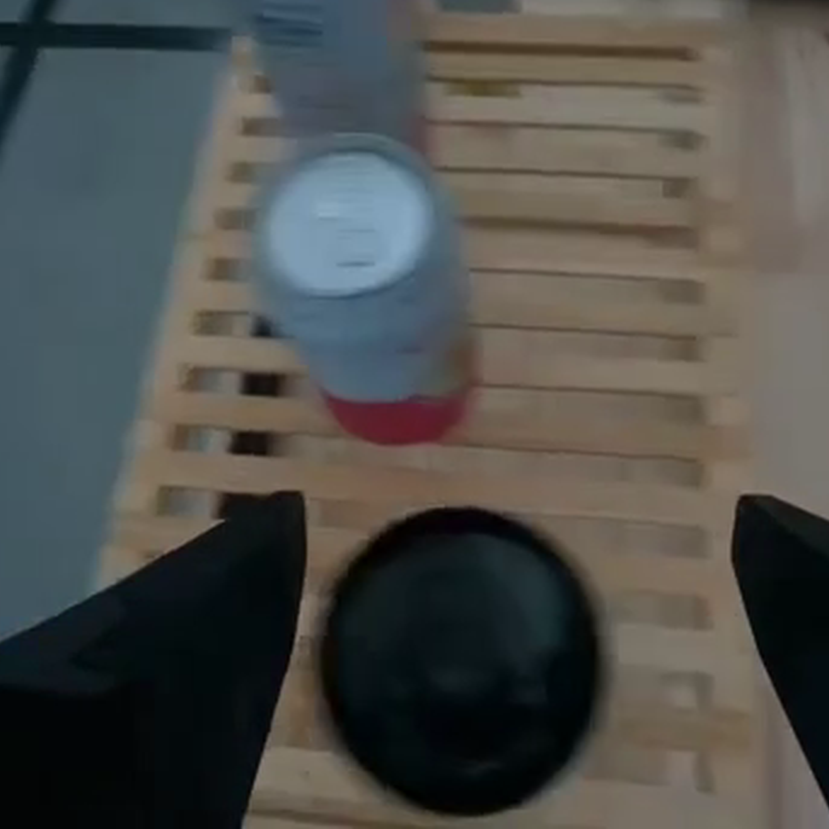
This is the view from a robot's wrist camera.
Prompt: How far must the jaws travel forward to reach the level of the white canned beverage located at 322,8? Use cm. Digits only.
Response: 15

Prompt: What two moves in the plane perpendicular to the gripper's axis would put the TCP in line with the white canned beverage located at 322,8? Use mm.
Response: left: 53, then up: 85

